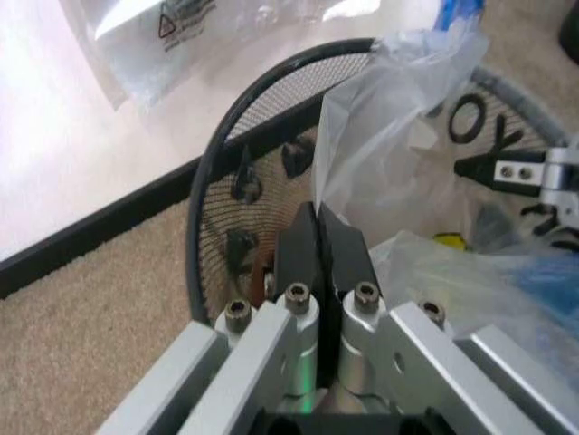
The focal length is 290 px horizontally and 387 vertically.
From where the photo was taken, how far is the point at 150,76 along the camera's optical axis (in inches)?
11.94

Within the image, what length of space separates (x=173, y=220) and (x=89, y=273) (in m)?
0.139

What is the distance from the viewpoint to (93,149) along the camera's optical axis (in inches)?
15.33

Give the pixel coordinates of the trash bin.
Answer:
(262, 100)

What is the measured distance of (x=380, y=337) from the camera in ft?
0.268

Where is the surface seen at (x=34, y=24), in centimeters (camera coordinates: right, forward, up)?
(-25.2, 29.2, 14.4)

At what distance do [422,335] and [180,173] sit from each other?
46.1 centimetres

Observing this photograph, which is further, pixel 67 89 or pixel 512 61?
pixel 512 61

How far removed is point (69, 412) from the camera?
0.377 meters

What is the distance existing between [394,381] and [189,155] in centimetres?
44.2

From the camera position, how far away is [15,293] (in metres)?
0.449

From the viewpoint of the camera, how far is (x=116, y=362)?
0.402 metres

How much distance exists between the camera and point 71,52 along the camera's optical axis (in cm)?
31.8

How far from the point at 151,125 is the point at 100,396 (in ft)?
0.914

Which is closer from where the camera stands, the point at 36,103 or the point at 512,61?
the point at 36,103

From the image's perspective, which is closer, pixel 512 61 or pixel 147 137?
pixel 147 137

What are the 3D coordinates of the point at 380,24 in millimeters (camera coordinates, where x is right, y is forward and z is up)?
(159, 507, 250)

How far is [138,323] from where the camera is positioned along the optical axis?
425 mm
